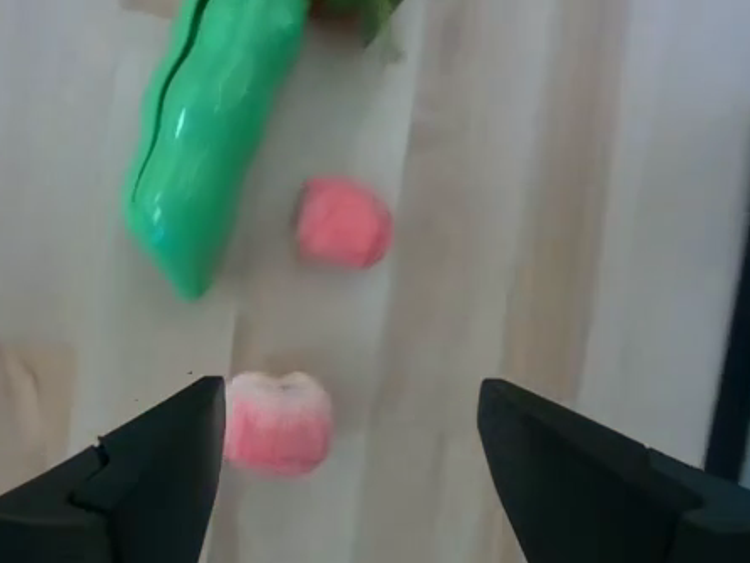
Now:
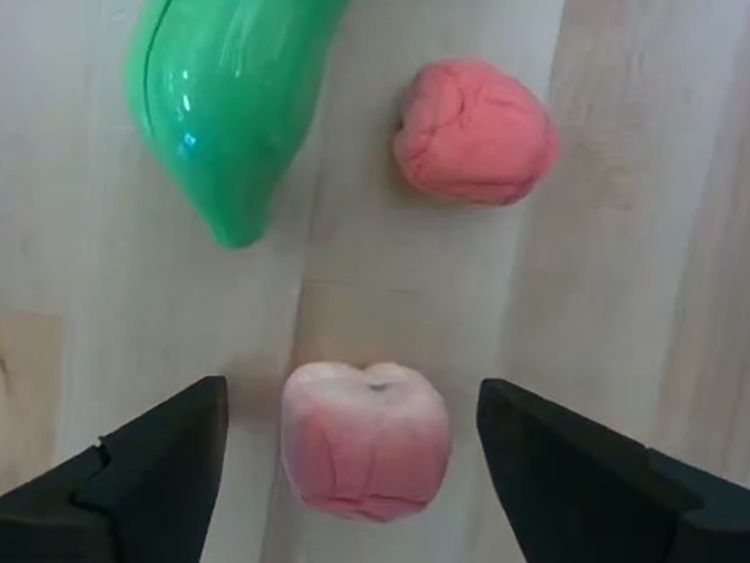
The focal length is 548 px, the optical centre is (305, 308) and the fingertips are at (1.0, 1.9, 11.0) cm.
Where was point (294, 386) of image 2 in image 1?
[232, 389]
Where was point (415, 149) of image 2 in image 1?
[305, 235]
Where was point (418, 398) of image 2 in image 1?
[311, 394]
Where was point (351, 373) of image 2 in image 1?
[270, 379]
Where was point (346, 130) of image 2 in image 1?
[264, 221]
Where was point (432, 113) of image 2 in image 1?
[313, 215]
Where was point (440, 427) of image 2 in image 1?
[326, 413]
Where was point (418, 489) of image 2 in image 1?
[313, 453]
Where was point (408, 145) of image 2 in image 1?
[301, 233]
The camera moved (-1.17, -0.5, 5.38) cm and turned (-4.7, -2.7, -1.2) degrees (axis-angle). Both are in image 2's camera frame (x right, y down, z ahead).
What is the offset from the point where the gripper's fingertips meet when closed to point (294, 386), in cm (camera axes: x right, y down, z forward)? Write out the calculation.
Same point in image 1: (232, 389)
Lens distortion: small
Corrected for the turn = (232, 389) rotated by (4.7, 2.7, 1.2) degrees = (257, 342)
Shift in y = 342 - 386 = -44 px
Pixels from centre = 342 - 308 = 34 px
Depth = (focal length × move down - pixels from centre × move ahead) / shift = (548 × (-0.5) - 34 × 5.38) / (-44) = (-274 - 182.92) / (-44) = -456.92 / (-44) = 10.4 cm
Right of the camera = (x - centre x) × depth / focal length = (294 - 305) × 10.4 / 548 = -0.2 cm
Down from the camera = (y - centre y) × depth / focal length = (386 - 308) × 10.4 / 548 = 1.5 cm
Offset = (right, down, depth) - fingertips = (-0.2, 1.5, 10.4) - (1.0, 1.9, 11.0) = (-1.2, -0.4, -0.6) cm
Between the fingers? yes
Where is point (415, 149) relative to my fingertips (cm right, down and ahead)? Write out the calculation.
Same point in image 1: (305, 235)
Lens distortion: small
Corrected for the turn = (305, 235) rotated by (4.7, 2.7, 1.2) degrees = (333, 189)
Shift in x = 333 - 415 = -82 px
Pixels from centre = 333 - 305 = 28 px
Depth = (focal length × move right - pixels from centre × move ahead) / shift = (548 × (-1.17) - 28 × 5.38) / (-82) = (-641.16 - 150.64) / (-82) = -791.8 / (-82) = 9.7 cm
Right of the camera = (x - centre x) × depth / focal length = (415 - 305) × 9.7 / 548 = 1.9 cm
Down from the camera = (y - centre y) × depth / focal length = (149 - 308) × 9.7 / 548 = -2.8 cm
Offset = (right, down, depth) - fingertips = (1.9, -2.8, 9.7) - (1.0, 1.9, 11.0) = (0.9, -4.7, -1.3) cm
Between the fingers? no
